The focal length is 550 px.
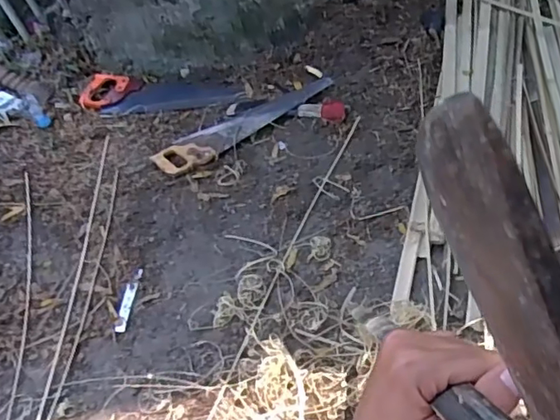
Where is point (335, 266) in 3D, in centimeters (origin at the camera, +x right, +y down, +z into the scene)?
(12.6, 12.4, 120.8)

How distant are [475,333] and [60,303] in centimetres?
87.3

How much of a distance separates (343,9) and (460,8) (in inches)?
13.92

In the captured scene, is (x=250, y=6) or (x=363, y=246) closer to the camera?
(x=363, y=246)

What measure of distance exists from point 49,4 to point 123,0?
0.440 metres

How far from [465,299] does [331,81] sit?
0.774m

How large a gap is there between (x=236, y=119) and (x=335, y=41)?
0.379 metres

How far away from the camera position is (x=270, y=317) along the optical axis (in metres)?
1.126

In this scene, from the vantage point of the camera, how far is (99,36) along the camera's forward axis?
1710mm

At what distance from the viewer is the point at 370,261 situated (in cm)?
120.5

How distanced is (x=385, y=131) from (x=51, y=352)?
0.917 metres

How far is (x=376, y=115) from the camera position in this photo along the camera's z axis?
147.9 cm

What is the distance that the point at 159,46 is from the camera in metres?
1.713

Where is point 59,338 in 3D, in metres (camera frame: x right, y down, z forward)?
(-0.440, 0.262, 1.214)

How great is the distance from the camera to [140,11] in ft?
5.340

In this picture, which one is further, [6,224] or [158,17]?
[158,17]

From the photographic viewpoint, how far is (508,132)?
1.305 m

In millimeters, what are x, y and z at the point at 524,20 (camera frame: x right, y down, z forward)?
(719, -557, 1532)

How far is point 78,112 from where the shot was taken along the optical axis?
5.439 feet

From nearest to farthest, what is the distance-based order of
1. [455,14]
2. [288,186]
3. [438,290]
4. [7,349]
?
[438,290] < [7,349] < [288,186] < [455,14]

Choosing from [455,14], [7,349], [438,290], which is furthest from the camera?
[455,14]

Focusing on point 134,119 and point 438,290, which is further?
point 134,119

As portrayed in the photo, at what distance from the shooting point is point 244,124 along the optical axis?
1.523 meters
